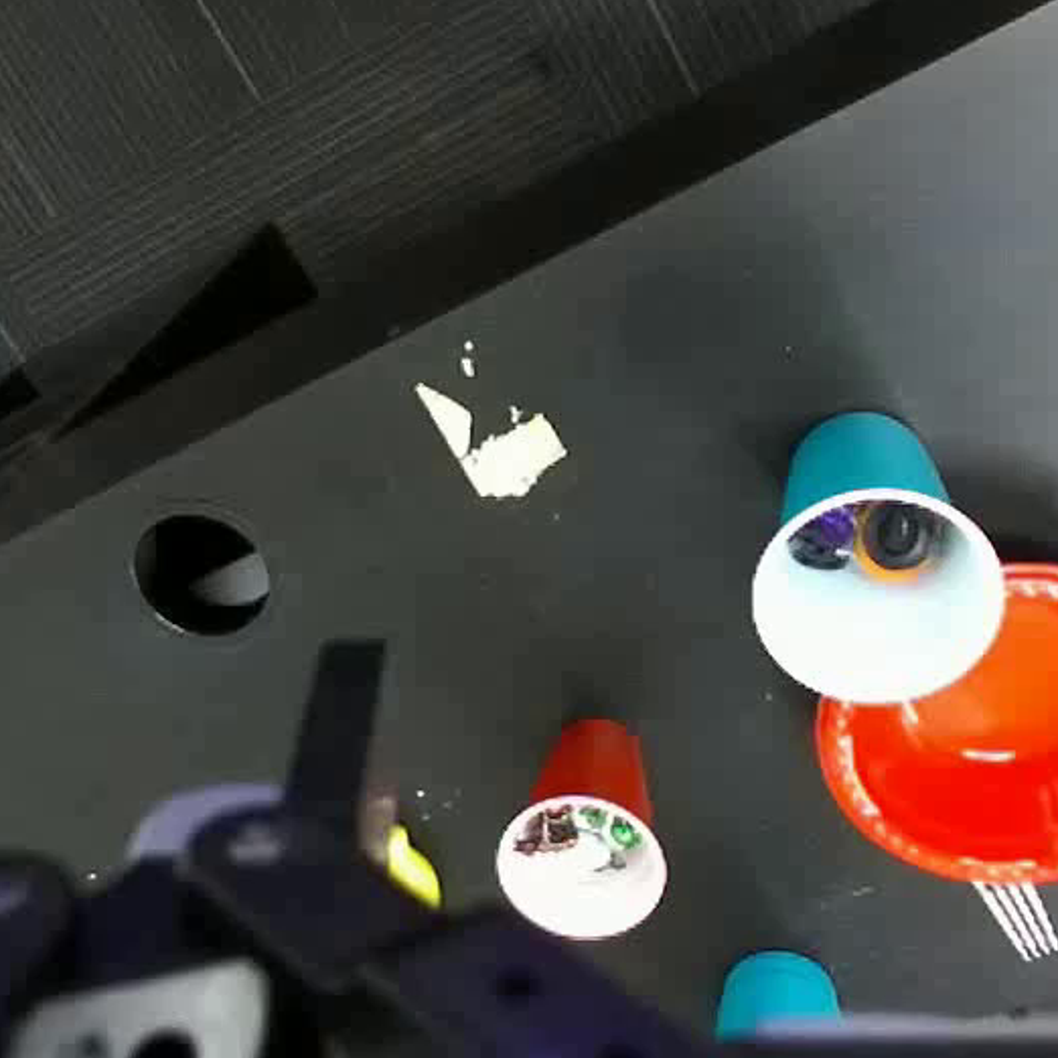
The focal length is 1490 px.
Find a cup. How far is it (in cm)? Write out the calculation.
Location: (878, 568)
Edges: (788, 466), (942, 688)
Apparent size = sqrt((942 - 788)**2 + (688 - 466)**2) = 270 px
Real size ~ 12.1 cm
Distance from the camera = focal length * real size / apparent size = 1490 * 12.1 / 270 = 66.8 cm
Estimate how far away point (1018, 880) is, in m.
0.72
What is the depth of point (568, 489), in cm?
72.4
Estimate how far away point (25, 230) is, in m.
1.53
